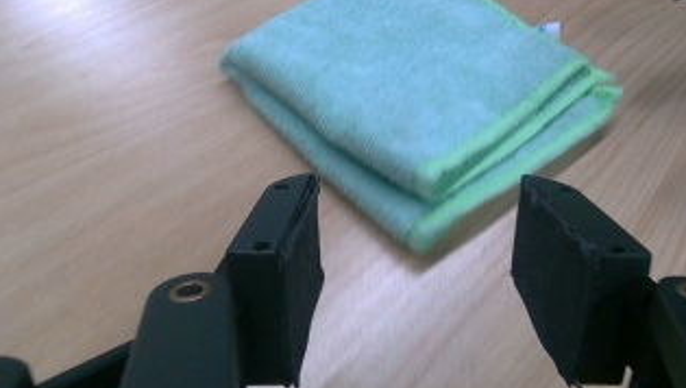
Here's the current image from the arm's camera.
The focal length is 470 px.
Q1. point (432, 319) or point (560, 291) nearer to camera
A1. point (560, 291)

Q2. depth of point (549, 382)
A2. 5 inches

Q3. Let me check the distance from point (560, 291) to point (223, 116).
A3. 6 inches

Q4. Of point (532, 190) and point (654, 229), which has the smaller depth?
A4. point (532, 190)

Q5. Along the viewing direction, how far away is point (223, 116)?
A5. 8 inches

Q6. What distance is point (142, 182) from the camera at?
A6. 7 inches

